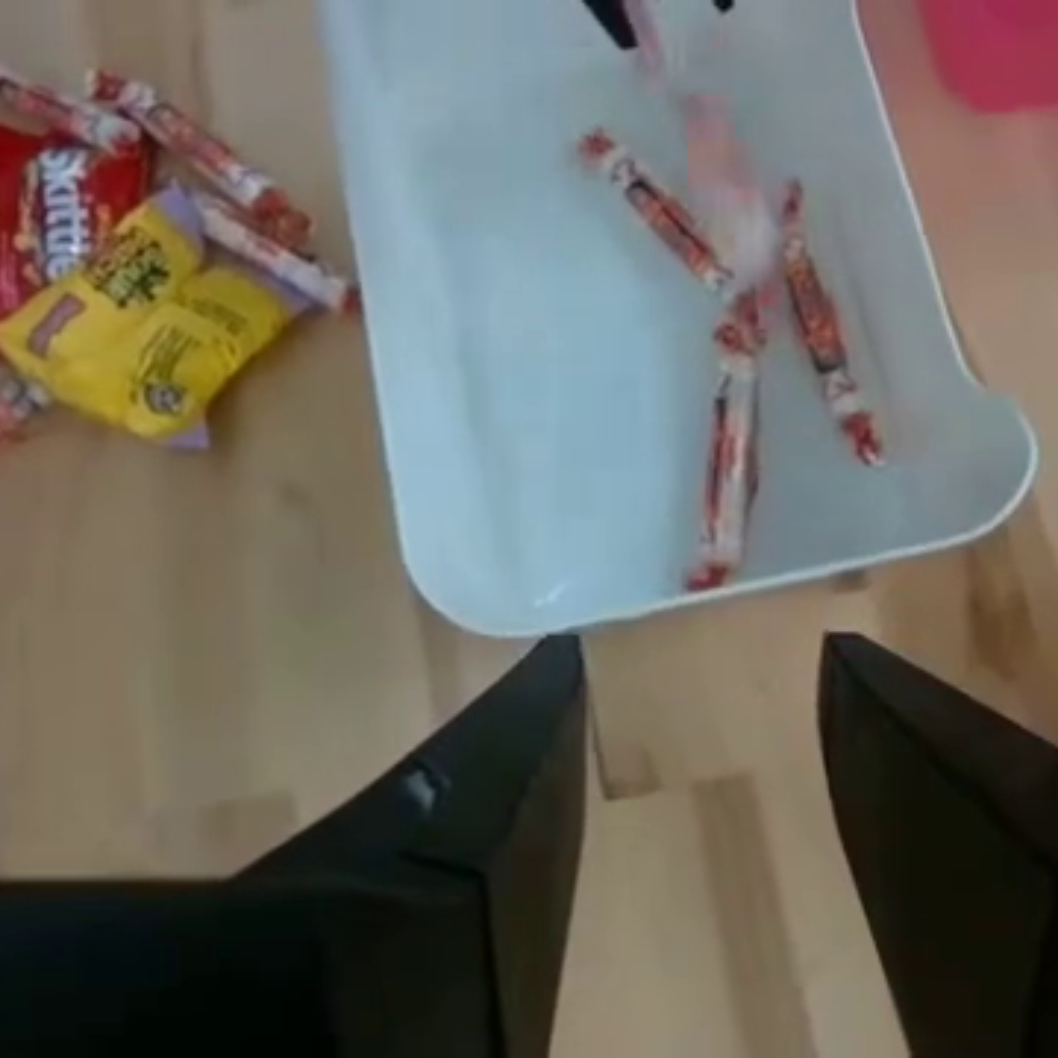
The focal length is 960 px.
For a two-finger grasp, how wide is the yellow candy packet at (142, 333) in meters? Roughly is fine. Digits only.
0.06
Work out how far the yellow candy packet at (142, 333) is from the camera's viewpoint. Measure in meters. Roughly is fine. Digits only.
0.28
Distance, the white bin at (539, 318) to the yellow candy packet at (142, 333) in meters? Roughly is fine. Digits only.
0.12
